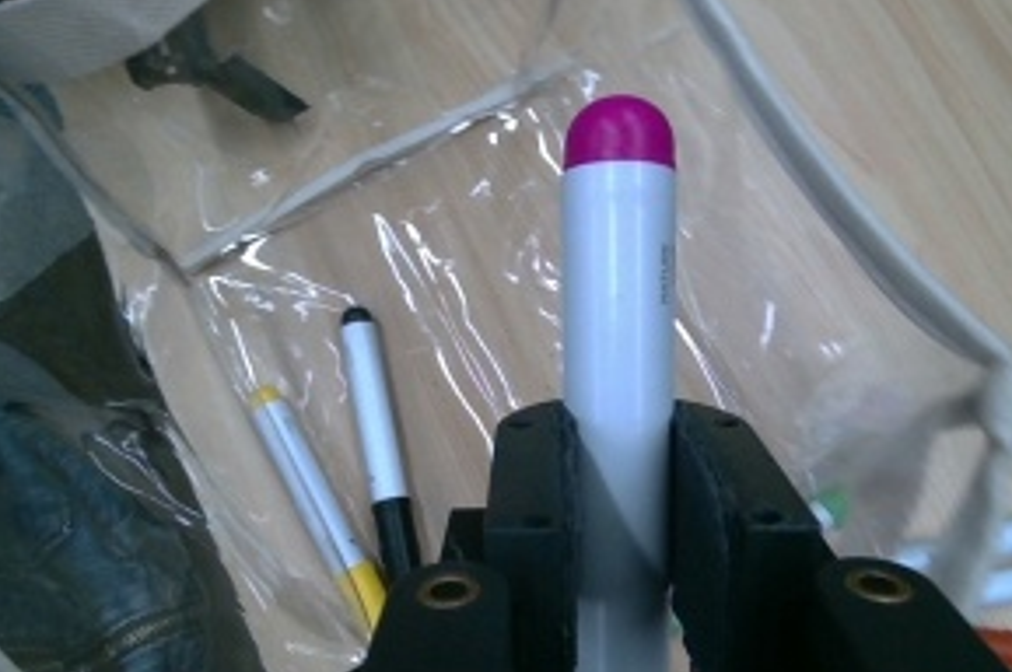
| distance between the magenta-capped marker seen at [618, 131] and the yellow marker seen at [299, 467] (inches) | 10 |
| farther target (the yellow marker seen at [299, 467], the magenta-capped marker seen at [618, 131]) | yellow marker |
